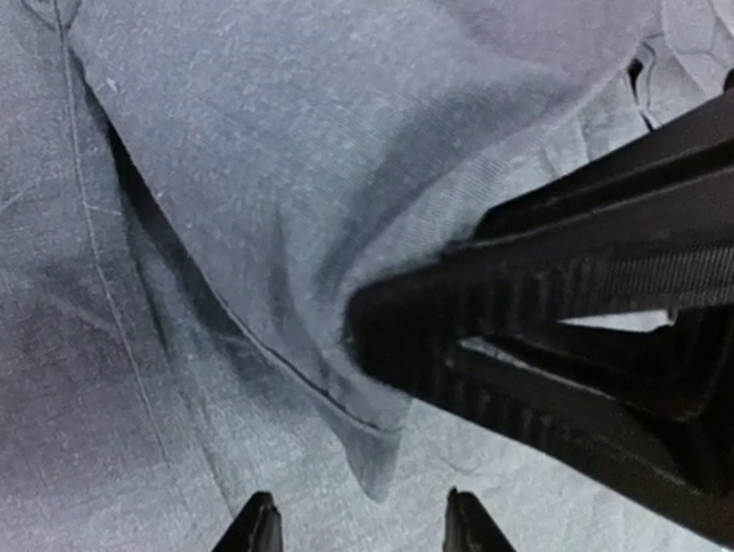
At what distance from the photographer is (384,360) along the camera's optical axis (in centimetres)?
8.0

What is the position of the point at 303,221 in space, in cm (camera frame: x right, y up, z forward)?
(-1.0, 0.8, 8.5)

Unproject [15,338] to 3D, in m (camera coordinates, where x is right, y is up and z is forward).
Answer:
(-0.083, -0.016, 0.110)

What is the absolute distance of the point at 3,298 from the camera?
0.357 feet

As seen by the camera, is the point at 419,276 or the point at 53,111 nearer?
the point at 419,276

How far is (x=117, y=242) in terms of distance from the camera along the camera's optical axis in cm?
12.4

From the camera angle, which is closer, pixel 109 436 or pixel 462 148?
pixel 462 148

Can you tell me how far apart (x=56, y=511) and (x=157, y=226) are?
0.079m

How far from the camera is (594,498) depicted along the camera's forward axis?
0.212 m

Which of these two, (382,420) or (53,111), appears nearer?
(382,420)

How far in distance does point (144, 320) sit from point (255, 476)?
0.052 m

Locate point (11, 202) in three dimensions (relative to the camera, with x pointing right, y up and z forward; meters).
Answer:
(-0.084, 0.016, 0.110)

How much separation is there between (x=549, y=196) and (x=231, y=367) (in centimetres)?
9.6

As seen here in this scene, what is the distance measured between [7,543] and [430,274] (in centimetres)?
12.8

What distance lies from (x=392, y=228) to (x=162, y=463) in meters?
0.093

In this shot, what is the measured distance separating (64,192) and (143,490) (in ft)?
0.253

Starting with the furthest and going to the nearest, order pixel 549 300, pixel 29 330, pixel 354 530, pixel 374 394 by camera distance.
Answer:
pixel 354 530 > pixel 29 330 > pixel 374 394 > pixel 549 300

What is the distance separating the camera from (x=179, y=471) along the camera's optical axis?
0.426 feet

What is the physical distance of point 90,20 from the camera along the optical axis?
0.109 m

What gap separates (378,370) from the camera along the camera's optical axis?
8.2 centimetres

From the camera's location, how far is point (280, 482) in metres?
0.146

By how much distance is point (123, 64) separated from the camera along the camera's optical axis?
0.343ft

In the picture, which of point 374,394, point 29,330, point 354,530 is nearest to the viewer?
point 374,394
